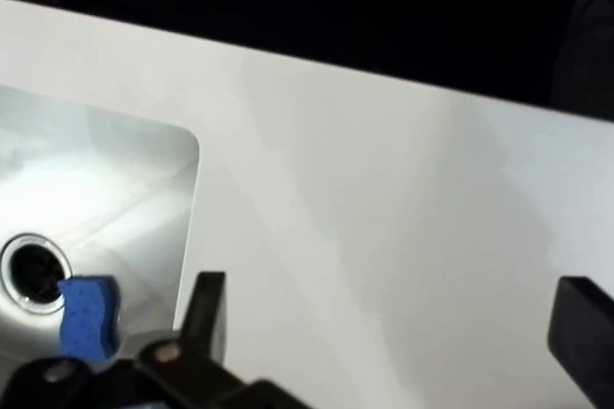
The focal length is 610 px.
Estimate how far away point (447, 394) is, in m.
0.551
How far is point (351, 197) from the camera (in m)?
0.531
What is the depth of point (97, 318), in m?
0.809
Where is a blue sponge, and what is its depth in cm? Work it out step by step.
Position in the image: (91, 295)
Edges: (63, 319), (115, 319)
Size in pixels = 115 - 63 = 52 px
Real size ≈ 7.2 cm
Depth = focal length × real size / size in pixels = 610 × 7.2 / 52 = 84.5 cm
